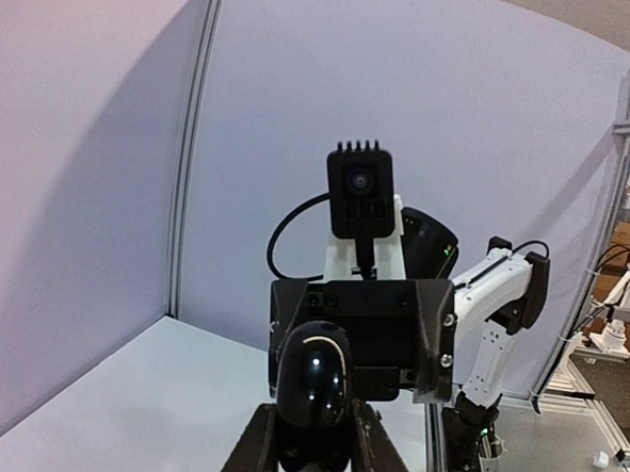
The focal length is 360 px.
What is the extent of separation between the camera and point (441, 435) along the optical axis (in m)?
0.656

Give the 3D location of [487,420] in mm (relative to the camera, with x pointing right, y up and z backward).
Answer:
(327, -349, -573)

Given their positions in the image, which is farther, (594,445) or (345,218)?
(594,445)

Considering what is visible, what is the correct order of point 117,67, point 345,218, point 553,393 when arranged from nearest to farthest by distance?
point 345,218
point 117,67
point 553,393

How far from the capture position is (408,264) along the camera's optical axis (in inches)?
10.64

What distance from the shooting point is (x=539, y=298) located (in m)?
0.455

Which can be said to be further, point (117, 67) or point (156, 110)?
point (156, 110)

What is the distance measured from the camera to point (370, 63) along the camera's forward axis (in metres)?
0.722

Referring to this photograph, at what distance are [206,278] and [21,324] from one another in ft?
1.704

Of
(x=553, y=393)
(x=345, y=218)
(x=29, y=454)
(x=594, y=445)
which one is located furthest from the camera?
(x=553, y=393)

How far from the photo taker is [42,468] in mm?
373

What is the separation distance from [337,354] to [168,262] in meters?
0.916

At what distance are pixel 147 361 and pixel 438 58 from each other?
920 millimetres

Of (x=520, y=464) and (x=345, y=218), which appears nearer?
(x=345, y=218)

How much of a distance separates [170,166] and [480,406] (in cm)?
84.6

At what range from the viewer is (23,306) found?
454 millimetres

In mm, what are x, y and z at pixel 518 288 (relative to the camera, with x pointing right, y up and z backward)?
(269, -69, -425)

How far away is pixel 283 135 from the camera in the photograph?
802mm

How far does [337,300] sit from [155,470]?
50.5 centimetres

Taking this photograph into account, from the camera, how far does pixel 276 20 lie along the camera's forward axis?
0.741 m

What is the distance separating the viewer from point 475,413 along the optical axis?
0.572 meters

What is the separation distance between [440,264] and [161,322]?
812mm

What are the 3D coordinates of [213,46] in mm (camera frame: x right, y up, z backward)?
(-248, 466, -786)
